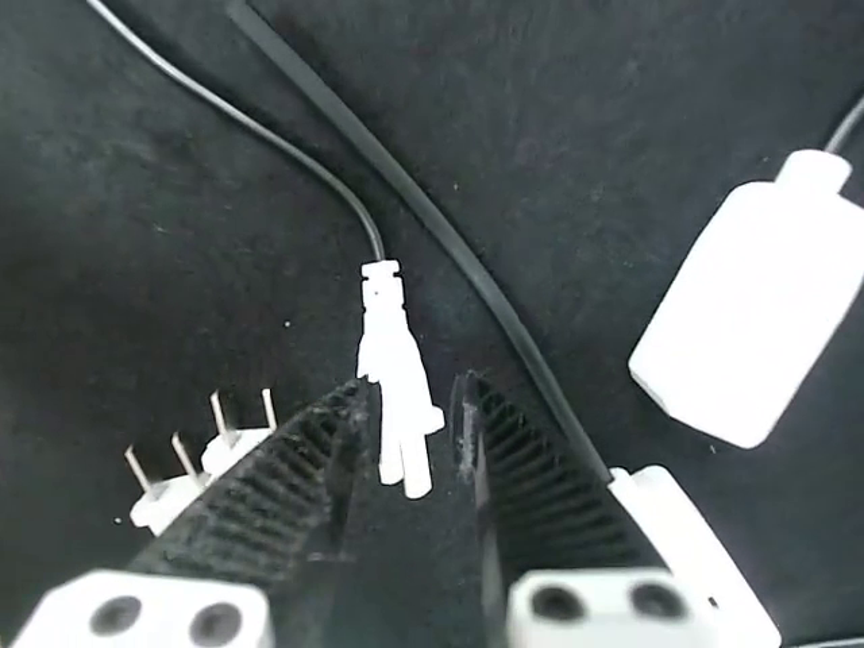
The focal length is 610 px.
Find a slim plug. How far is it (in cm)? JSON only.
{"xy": [394, 357], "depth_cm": 12.6}
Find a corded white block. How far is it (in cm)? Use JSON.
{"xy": [749, 326], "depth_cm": 11.7}
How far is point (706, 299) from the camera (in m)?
0.120
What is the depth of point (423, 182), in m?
0.136
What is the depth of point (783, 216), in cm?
11.3
